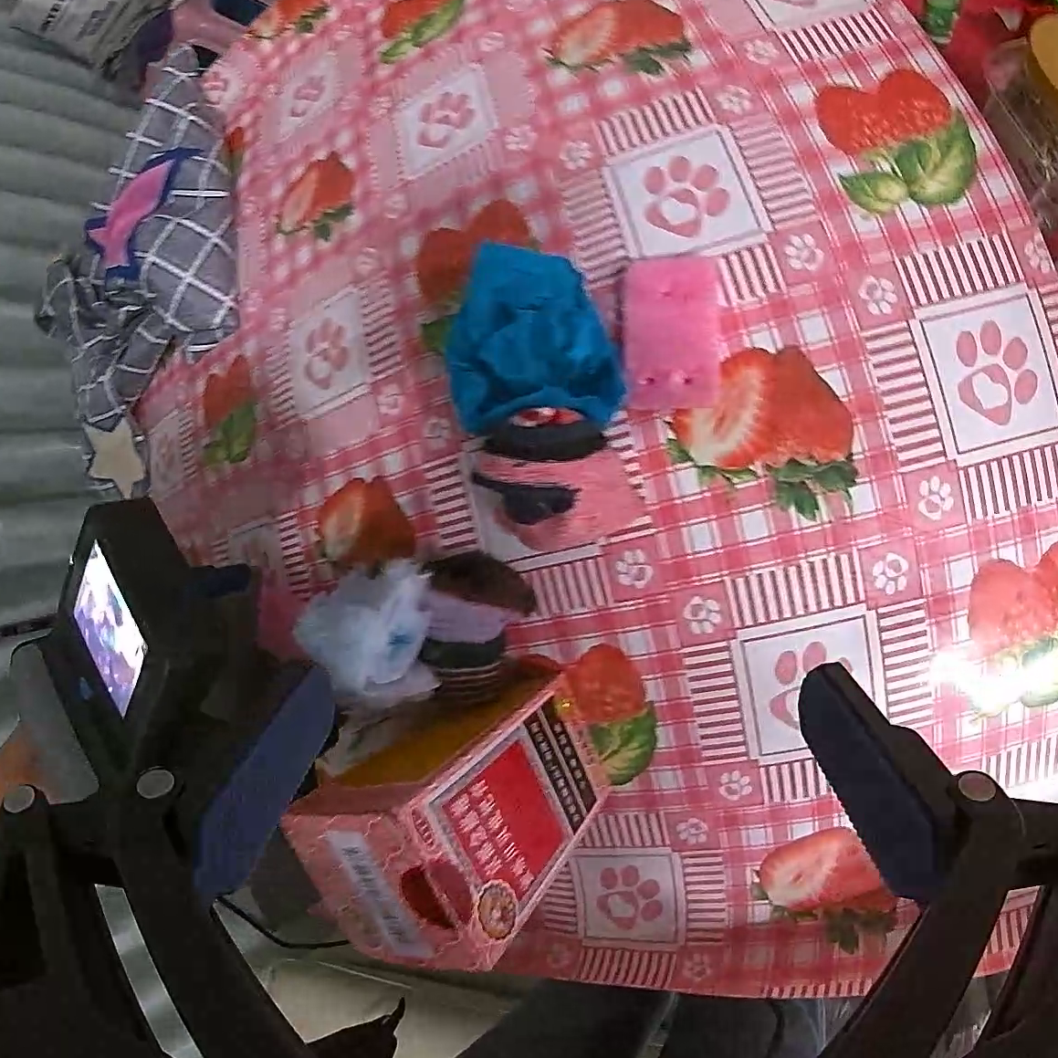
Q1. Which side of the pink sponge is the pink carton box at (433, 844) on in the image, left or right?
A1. left

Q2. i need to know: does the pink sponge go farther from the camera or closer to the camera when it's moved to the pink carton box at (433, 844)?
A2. closer

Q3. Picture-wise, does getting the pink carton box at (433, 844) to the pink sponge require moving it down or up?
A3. up

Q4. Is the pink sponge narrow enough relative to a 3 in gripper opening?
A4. yes

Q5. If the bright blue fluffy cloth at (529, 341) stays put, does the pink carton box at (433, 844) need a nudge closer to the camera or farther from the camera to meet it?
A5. farther

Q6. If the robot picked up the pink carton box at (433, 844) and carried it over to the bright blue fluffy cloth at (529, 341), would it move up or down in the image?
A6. up

